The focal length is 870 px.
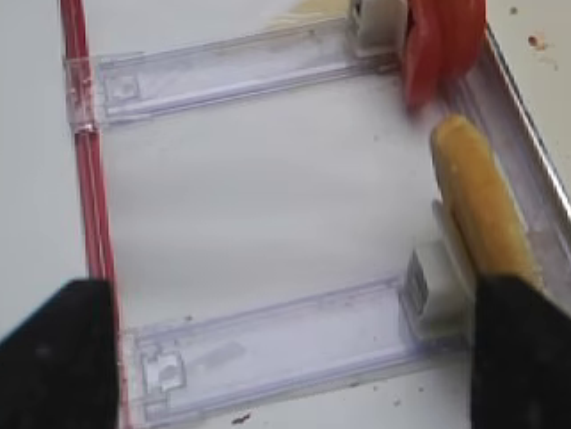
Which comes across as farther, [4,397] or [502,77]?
[502,77]

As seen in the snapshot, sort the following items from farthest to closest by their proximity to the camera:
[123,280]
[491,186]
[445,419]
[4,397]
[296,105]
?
1. [296,105]
2. [123,280]
3. [445,419]
4. [491,186]
5. [4,397]

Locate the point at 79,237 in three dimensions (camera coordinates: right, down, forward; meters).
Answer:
(-0.086, 0.009, 0.366)

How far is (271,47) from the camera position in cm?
40.9

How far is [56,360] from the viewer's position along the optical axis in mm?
95

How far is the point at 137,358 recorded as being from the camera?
1.119ft

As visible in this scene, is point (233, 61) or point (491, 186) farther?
point (233, 61)

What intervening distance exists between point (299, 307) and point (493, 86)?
0.13 meters

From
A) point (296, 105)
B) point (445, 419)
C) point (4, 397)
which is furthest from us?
point (296, 105)

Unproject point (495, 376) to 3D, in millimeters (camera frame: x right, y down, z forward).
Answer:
(26, 20, 109)

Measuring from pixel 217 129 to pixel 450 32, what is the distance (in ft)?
0.36

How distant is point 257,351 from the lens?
1.116 ft

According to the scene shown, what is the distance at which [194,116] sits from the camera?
0.39 meters

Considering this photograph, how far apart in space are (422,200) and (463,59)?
2.41 inches

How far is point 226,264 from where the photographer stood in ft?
1.17

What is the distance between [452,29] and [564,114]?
0.232ft

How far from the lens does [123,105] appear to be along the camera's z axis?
0.40 m

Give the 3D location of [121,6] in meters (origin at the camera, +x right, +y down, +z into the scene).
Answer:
(-0.081, -0.103, 0.424)

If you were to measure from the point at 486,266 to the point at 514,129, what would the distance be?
0.432 ft

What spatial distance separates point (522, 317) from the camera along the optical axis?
0.336 ft

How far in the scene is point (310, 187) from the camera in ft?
1.22

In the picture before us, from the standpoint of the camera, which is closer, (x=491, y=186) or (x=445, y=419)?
(x=491, y=186)

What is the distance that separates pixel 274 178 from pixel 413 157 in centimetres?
6.1
